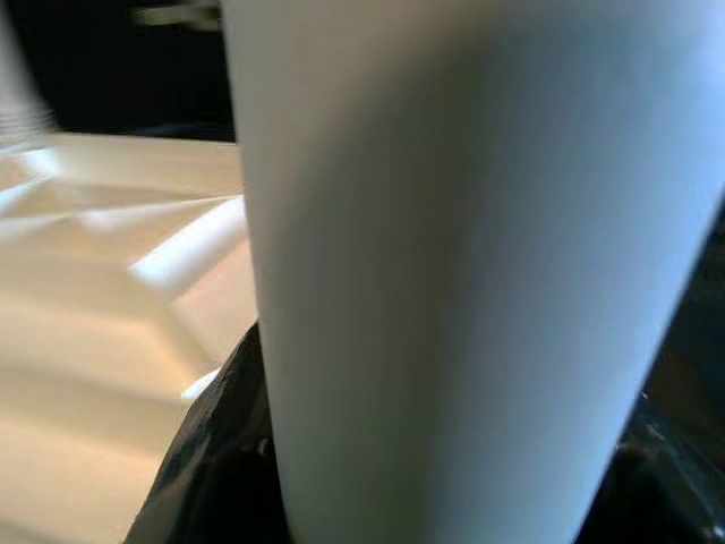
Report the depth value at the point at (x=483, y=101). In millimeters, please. roughly 38 millimeters
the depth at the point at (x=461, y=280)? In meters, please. roughly 0.044 meters
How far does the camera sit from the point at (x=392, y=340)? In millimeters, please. roughly 49 millimeters
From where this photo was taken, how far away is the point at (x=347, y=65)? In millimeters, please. roughly 39 millimeters
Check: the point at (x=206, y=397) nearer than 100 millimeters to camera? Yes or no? yes
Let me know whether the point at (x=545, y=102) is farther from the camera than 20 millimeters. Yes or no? yes
